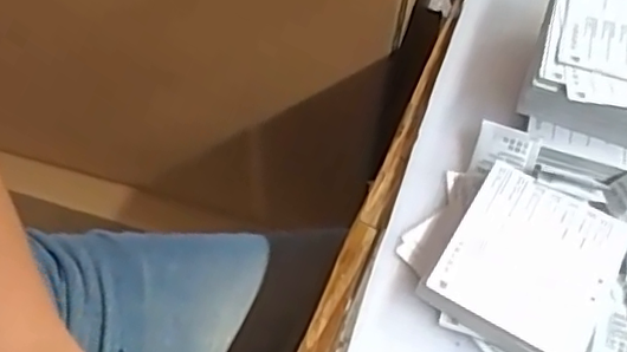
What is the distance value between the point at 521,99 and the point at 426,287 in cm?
14.9

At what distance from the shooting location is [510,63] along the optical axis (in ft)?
1.71

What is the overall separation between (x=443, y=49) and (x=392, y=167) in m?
0.11

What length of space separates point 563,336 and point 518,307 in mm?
29

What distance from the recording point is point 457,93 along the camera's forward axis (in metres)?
0.51

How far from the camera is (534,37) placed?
1.759ft

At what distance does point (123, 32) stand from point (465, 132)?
0.989 feet

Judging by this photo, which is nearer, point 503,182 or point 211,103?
point 503,182

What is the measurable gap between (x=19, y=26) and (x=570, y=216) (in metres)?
0.48

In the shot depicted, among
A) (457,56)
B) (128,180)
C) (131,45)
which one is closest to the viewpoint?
(457,56)

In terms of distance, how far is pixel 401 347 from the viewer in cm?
41.3

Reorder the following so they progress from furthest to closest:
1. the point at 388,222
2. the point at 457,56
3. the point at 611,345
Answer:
the point at 457,56
the point at 388,222
the point at 611,345

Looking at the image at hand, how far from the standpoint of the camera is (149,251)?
1.651 feet

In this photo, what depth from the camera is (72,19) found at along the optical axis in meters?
0.62

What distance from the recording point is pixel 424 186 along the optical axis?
477 mm

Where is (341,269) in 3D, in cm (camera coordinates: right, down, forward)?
(1.7, 5.7, 44.0)

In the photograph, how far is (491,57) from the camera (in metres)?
0.53

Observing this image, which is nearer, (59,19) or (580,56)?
(580,56)

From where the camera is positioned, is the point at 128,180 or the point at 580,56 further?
the point at 128,180

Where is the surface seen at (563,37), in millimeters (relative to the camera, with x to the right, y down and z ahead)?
(163, -91, 472)

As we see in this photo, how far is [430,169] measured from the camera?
484mm

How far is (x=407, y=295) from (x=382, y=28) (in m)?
0.22

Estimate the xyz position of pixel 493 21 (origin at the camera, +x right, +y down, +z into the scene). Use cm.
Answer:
(13.8, -11.8, 55.5)
